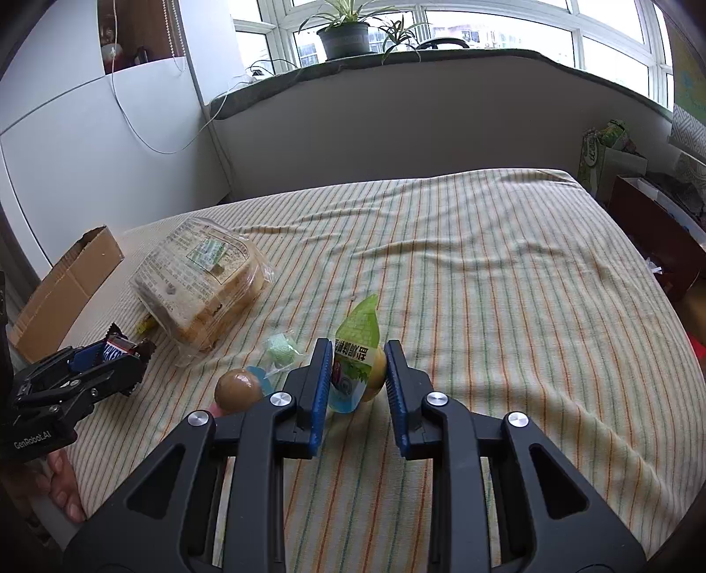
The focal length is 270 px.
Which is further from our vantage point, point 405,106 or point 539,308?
point 405,106

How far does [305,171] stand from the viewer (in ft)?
2.370

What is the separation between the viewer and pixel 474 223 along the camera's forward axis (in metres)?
0.210

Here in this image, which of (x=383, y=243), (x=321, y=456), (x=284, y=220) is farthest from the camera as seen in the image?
(x=284, y=220)

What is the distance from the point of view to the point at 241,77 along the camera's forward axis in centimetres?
75.9

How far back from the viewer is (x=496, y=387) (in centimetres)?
10.8

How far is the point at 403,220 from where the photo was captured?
0.230 metres

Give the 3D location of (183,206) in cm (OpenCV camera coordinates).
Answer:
(-47.5, -20.3, 63.2)

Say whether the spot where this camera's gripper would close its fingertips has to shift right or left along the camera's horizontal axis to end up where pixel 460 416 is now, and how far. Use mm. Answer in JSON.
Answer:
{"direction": "right", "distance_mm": 29}

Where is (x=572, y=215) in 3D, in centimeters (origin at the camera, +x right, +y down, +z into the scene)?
(20.3, -5.8, 18.7)

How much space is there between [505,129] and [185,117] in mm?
875

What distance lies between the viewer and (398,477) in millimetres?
89

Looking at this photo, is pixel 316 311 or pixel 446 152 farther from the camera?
pixel 446 152

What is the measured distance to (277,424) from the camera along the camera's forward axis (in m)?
0.069

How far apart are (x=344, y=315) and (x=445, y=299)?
6.2 centimetres

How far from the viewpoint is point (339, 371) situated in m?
0.101

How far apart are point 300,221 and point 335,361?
0.189 metres

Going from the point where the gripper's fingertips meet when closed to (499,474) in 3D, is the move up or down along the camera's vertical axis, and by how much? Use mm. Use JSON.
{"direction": "down", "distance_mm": 19}

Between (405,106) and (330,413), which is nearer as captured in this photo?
(330,413)

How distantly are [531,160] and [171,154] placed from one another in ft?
3.171

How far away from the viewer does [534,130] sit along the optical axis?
50.7 cm

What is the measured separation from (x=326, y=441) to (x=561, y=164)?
82.9 cm

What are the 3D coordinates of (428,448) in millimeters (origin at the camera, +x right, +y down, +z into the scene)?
(20, 47, 63)

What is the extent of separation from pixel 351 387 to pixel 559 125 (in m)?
0.791

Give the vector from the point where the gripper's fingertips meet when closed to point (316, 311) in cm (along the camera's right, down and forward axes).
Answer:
(-2.5, -1.6, 4.2)

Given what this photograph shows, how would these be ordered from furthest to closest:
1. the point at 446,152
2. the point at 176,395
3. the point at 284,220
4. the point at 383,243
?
1. the point at 446,152
2. the point at 284,220
3. the point at 383,243
4. the point at 176,395

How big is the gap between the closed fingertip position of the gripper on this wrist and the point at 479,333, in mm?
67
